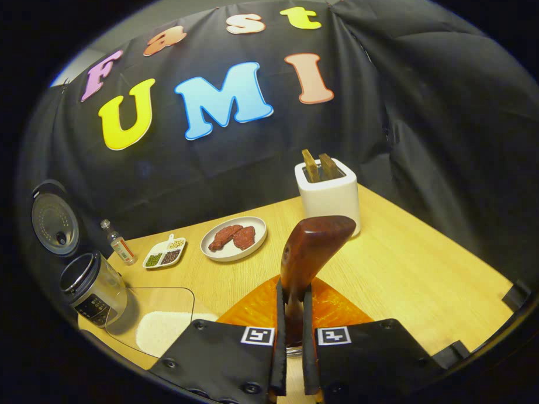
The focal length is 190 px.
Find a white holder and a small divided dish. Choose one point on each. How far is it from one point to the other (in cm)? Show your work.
White holder: at (330, 195), depth: about 37.5 cm
Small divided dish: at (161, 248), depth: about 53.3 cm
Offset in the image plane: about 59.2 cm
Depth offset = 53.3 - 37.5 = 15.8 cm
Distance = sqrt(offset in the image plane^2 + depth offset^2) = sqrt(59.2^2 + 15.8^2) = 61.3 cm
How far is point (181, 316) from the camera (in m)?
0.265
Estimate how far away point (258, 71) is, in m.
0.601
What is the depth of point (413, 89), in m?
0.532
